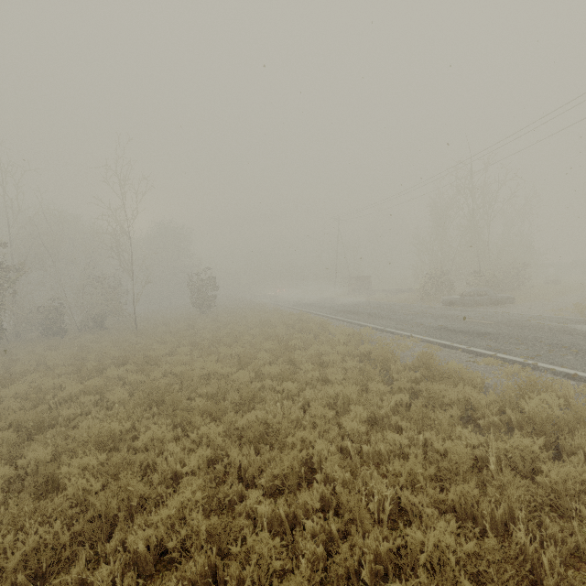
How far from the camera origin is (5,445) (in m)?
6.12

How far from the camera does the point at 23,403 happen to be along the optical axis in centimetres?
830

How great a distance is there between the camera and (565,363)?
308 inches

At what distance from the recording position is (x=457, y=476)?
4.14 m

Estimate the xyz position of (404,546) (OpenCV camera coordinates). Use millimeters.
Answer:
(1338, 3044, 3523)

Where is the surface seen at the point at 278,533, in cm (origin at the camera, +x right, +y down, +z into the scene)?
(-19, 317, 387)

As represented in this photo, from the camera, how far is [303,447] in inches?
204

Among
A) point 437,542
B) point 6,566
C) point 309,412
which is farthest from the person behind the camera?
point 309,412

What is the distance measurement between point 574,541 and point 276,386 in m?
5.67

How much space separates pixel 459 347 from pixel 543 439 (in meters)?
6.05

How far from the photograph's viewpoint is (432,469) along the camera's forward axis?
4.10 m

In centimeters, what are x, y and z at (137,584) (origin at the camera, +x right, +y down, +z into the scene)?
(-178, 335, 336)

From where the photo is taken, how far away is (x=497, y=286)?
22656 millimetres

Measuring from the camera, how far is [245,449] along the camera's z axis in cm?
528

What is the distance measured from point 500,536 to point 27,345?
2646 cm

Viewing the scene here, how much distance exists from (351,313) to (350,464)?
16.1 meters

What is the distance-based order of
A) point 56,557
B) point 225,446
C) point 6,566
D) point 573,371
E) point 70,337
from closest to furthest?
point 6,566, point 56,557, point 225,446, point 573,371, point 70,337

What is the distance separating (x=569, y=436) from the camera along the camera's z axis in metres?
4.57

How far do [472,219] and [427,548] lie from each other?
26599 millimetres

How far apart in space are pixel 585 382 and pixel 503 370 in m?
1.66

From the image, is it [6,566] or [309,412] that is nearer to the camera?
[6,566]

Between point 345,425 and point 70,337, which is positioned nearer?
point 345,425

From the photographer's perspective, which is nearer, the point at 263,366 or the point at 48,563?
the point at 48,563
